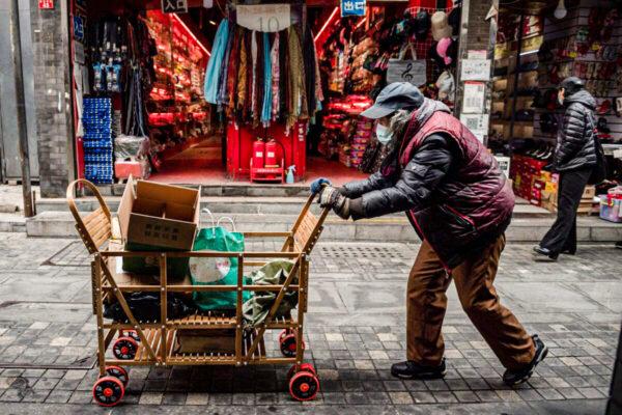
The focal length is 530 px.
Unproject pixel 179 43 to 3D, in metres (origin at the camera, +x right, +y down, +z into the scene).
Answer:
(-3.97, -4.98, 15.93)

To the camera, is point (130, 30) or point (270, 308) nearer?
point (270, 308)

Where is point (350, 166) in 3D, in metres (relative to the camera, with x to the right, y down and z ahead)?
(0.89, -0.91, 11.75)

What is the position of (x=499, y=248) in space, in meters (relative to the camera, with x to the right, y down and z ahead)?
(1.26, 0.27, 3.52)

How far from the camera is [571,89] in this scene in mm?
6570

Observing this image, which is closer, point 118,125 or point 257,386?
point 257,386

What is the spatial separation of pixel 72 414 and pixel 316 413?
1.50 metres

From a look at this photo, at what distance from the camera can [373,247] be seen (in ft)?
23.9

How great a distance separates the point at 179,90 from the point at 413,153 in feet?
46.4

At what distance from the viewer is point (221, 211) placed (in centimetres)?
818

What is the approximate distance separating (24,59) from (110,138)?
3.17 meters

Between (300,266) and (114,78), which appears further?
(114,78)

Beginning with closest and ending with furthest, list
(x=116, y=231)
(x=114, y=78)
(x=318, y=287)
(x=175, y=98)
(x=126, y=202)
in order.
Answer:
(x=126, y=202) < (x=116, y=231) < (x=318, y=287) < (x=114, y=78) < (x=175, y=98)

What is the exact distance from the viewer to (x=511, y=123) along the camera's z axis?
34.4 ft

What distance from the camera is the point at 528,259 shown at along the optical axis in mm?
6879

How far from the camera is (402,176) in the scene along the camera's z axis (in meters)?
3.24

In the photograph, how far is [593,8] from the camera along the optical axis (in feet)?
30.7

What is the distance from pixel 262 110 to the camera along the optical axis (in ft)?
28.0

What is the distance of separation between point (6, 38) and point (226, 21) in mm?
4934

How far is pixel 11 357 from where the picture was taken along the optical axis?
3.90 m

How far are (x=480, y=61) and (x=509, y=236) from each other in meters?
2.69

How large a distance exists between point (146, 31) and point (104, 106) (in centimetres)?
200

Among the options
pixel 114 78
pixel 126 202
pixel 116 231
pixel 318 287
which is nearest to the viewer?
pixel 126 202
